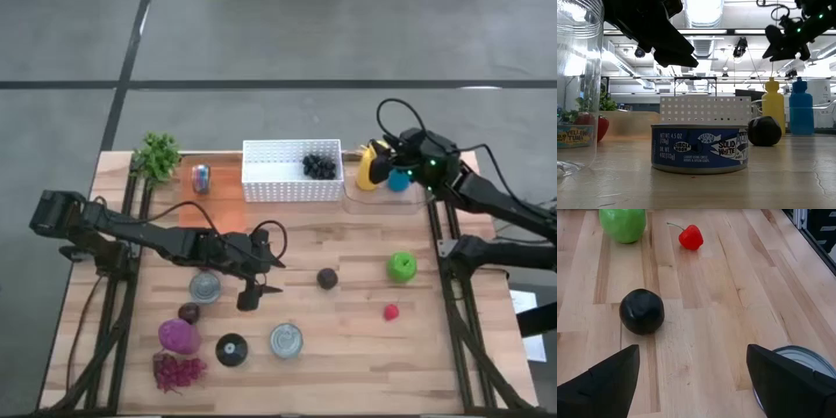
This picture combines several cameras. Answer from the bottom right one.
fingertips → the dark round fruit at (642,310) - 15 cm
